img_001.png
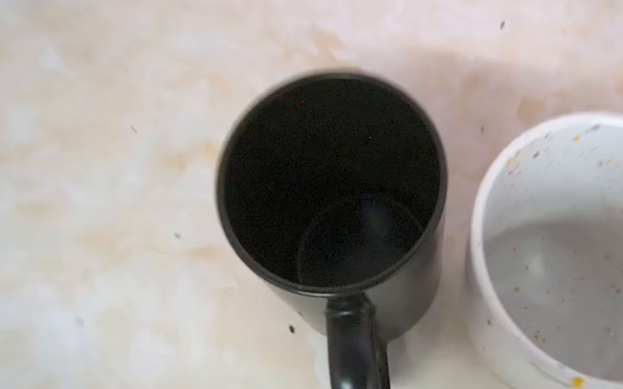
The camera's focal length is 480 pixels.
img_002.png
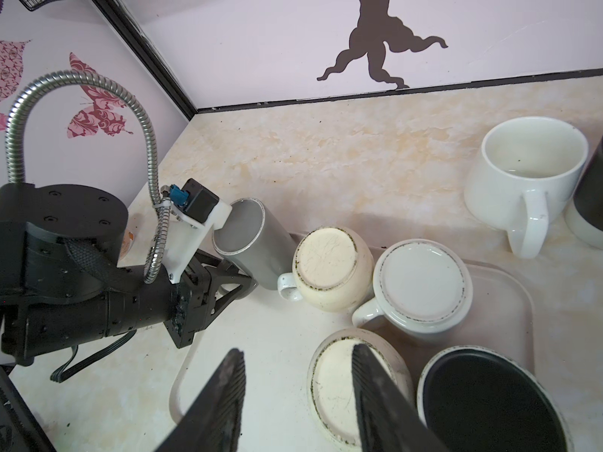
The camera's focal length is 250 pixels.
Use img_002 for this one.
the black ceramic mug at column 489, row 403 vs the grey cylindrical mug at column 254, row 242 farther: The grey cylindrical mug
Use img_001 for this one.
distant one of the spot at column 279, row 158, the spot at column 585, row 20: The spot at column 585, row 20
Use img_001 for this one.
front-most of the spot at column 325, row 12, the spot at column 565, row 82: The spot at column 565, row 82
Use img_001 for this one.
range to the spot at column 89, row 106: 0.336 m
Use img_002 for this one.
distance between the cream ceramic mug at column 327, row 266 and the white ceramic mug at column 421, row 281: 0.087 m
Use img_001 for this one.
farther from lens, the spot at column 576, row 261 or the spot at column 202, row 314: The spot at column 202, row 314
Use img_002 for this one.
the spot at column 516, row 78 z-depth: 0.419 m
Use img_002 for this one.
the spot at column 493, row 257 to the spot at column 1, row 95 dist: 0.868 m
